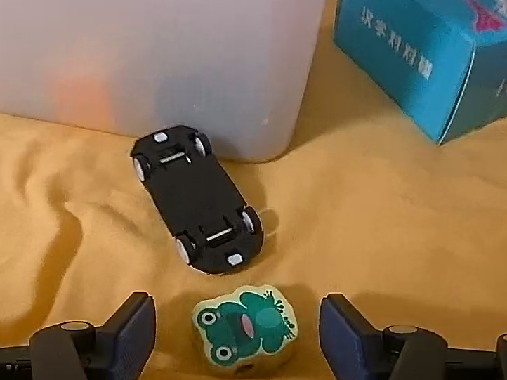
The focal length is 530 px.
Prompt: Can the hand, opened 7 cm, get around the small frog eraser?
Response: yes

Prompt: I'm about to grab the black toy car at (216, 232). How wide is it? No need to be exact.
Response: 3 cm

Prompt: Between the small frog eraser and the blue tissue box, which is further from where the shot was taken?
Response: the blue tissue box

